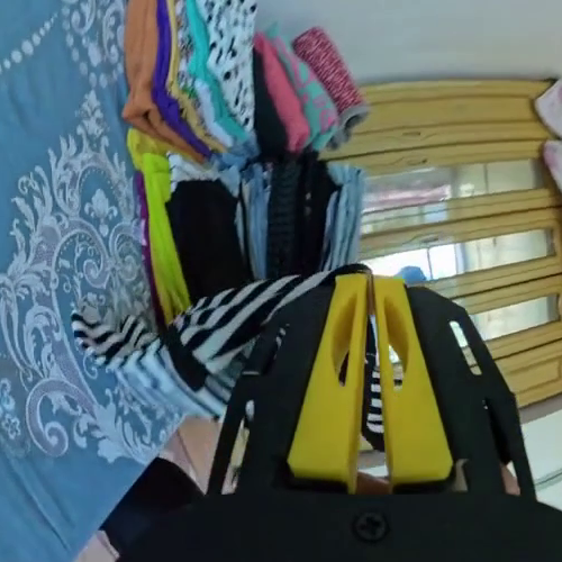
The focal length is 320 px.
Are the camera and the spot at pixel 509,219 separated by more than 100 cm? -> Yes
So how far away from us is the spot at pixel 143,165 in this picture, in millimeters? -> Approx. 778 mm
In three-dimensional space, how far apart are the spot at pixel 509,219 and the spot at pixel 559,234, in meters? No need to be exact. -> Approx. 0.52 m
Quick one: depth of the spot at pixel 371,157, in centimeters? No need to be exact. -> Approx. 216 cm
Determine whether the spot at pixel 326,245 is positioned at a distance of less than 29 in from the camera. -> No
